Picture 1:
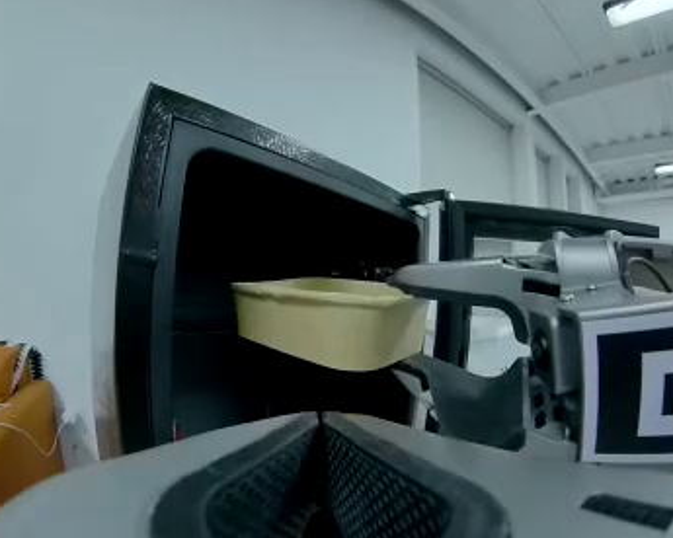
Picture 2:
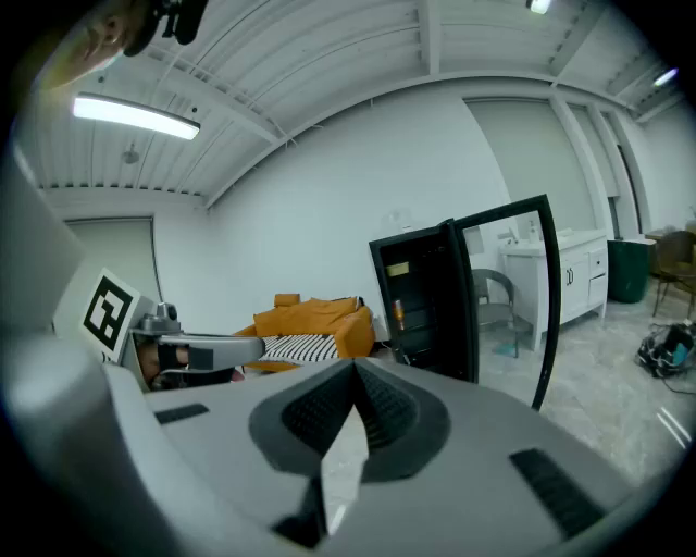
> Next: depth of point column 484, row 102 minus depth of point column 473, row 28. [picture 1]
51.8 centimetres
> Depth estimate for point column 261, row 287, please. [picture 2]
209.7 centimetres
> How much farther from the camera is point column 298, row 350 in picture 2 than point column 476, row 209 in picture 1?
97.5 centimetres
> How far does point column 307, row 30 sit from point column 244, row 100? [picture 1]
56.2 centimetres
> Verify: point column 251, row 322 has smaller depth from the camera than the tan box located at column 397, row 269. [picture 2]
Nope
